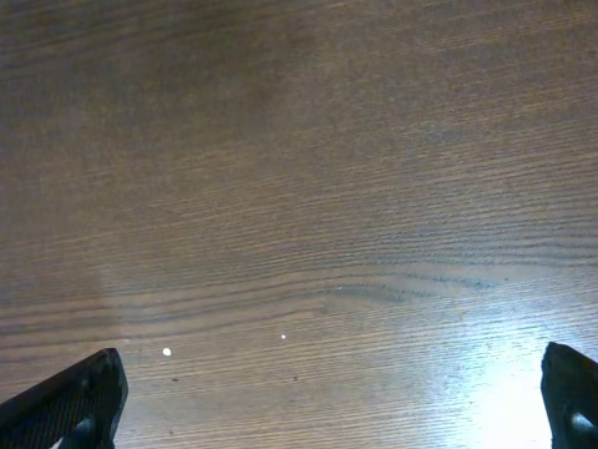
- Is the spot at pixel [199, 392] more than 14 inches from where the picture was taken? (yes/no)
- no
- Is the spot at pixel [486, 429] more than 7 inches from where the picture was taken? (yes/no)
- yes
- Is the spot at pixel [508, 425] more than 3.7 inches from where the picture was taken? (yes/no)
- yes
- Is the spot at pixel [41, 363] more than 4 inches from where the picture was taken? (yes/no)
- yes
- Is the spot at pixel [410, 376] more than 20 inches from where the picture was taken? (yes/no)
- no
